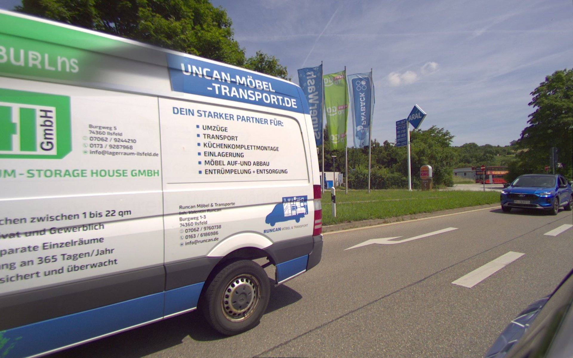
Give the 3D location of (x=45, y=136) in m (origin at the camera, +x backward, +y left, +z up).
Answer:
(-2.00, 1.60, 0.25)

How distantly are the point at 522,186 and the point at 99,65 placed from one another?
1562cm

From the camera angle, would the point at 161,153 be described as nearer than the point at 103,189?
No

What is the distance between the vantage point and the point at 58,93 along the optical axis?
6.84ft

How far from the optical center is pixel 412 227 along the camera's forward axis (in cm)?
897

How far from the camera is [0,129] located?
187cm

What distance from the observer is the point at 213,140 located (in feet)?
9.06

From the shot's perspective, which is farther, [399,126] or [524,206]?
[399,126]

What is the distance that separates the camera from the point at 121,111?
2.32 m

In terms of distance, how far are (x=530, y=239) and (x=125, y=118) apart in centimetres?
890

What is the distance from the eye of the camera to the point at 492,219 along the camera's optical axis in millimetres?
10663

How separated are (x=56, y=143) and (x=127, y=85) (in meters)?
0.66

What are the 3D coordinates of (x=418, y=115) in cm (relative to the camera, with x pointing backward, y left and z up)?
(-2510, -1148, 494)

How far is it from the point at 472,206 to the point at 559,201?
3.03 m

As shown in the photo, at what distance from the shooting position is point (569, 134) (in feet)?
118

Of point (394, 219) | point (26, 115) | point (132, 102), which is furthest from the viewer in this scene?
point (394, 219)

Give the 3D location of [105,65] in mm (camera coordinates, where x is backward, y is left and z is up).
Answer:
(-2272, 1357, 810)

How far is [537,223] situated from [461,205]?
3.91m

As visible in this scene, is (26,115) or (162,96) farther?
(162,96)

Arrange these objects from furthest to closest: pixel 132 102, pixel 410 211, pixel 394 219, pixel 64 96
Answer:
pixel 410 211, pixel 394 219, pixel 132 102, pixel 64 96

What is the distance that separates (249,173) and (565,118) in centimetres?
4543

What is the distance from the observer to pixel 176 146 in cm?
254

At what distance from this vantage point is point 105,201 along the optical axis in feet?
7.09
